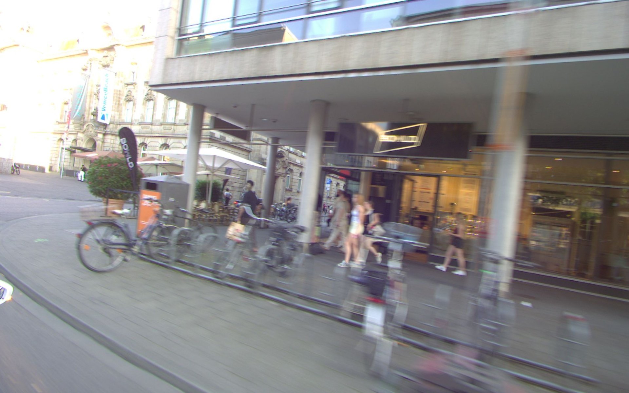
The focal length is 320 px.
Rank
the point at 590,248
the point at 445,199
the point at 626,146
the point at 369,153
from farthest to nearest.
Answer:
the point at 445,199
the point at 590,248
the point at 626,146
the point at 369,153

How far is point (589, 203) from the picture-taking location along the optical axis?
37.8 ft

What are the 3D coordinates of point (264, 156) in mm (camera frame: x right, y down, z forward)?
(-6125, -5558, 38519)

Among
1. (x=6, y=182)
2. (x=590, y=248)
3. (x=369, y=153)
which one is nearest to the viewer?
(x=369, y=153)

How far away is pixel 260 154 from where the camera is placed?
37793 mm

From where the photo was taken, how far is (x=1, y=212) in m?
9.64

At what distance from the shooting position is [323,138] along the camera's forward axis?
815 cm

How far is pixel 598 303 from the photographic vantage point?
687 cm

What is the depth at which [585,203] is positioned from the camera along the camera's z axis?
1158 cm

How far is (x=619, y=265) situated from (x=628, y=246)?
4695mm

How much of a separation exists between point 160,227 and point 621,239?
14.8 meters

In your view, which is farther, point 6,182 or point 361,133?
point 6,182

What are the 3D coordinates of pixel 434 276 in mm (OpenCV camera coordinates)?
(2800, 1620, 7633)

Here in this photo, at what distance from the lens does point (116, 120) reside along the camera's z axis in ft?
130

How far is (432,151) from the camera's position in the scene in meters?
6.75

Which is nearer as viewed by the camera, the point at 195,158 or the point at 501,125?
the point at 501,125

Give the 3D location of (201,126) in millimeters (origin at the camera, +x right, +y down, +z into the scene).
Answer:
(-3605, -2377, 10152)

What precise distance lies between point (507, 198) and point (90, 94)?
50.8m

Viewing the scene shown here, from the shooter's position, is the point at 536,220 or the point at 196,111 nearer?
the point at 196,111

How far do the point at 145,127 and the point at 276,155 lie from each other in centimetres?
3015

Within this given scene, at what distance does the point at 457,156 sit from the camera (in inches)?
257

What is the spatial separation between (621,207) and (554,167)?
352 cm

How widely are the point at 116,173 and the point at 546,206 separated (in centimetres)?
1559
